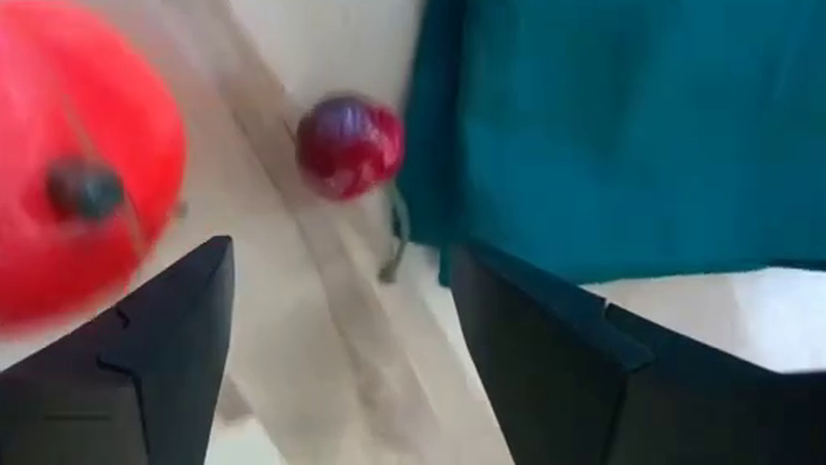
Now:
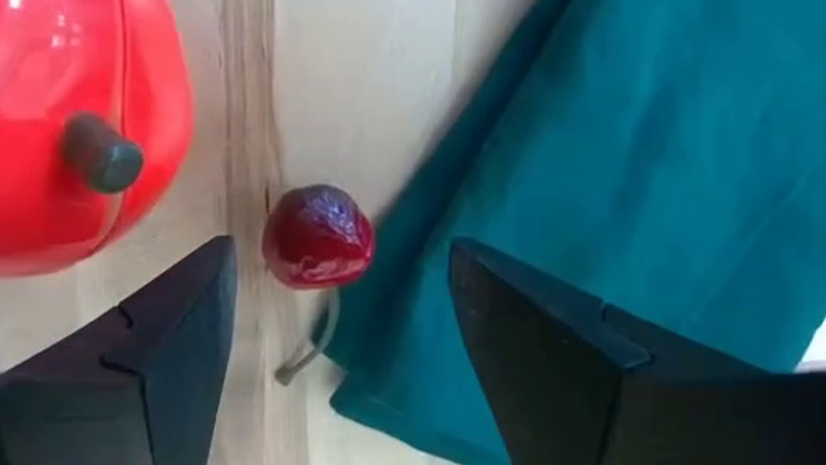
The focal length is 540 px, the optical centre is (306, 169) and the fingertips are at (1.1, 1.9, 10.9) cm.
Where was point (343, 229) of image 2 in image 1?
[365, 133]
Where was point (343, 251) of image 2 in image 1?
[371, 150]
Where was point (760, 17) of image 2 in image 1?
out of view
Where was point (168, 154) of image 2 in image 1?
[170, 139]
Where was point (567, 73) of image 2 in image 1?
out of view
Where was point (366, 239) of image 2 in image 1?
[391, 131]
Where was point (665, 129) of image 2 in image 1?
out of view
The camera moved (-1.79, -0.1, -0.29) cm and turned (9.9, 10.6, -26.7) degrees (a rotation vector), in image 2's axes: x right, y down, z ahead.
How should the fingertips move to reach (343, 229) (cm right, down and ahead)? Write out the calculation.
Match in image 1: (365, 133)
Lens distortion: small
Without the rotation = (365, 133) rotated by (-9.9, -10.6, 26.7) degrees = (257, 231)
Parallax in x = 257 - 343 = -86 px
Pixels from centre = 257 - 306 = -49 px
Depth = (focal length * move right - pixels from centre * move ahead) / parallax = (540 * (-1.79) - (-49) * (-0.29)) / (-86) = (-966.6 - 14.21) / (-86) = -980.81 / (-86) = 11.4 cm
Right of the camera = (x - centre x) * depth / focal length = (343 - 306) * 11.4 / 540 = 0.8 cm
Down from the camera = (y - centre y) * depth / focal length = (229 - 169) * 11.4 / 540 = 1.3 cm
From the fingertips = (right, down, depth) - fingertips = (0.8, 1.3, 11.4) - (1.1, 1.9, 10.9) = (-0.3, -0.6, 0.5) cm
Between the fingers? maybe
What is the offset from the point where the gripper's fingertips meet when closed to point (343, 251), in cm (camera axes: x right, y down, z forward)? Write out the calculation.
Match in image 1: (371, 150)
Lens distortion: small
Without the rotation = (371, 150) rotated by (-9.9, -10.6, 26.7) degrees = (254, 249)
Parallax in x = 254 - 343 = -89 px
Pixels from centre = 254 - 306 = -52 px
Depth = (focal length * move right - pixels from centre * move ahead) / parallax = (540 * (-1.79) - (-52) * (-0.29)) / (-89) = (-966.6 - 15.08) / (-89) = -981.68 / (-89) = 11.0 cm
Right of the camera = (x - centre x) * depth / focal length = (343 - 306) * 11.0 / 540 = 0.8 cm
Down from the camera = (y - centre y) * depth / focal length = (251 - 169) * 11.0 / 540 = 1.7 cm
From the fingertips = (right, down, depth) - fingertips = (0.8, 1.7, 11.0) - (1.1, 1.9, 10.9) = (-0.3, -0.2, 0.1) cm
Between the fingers? yes
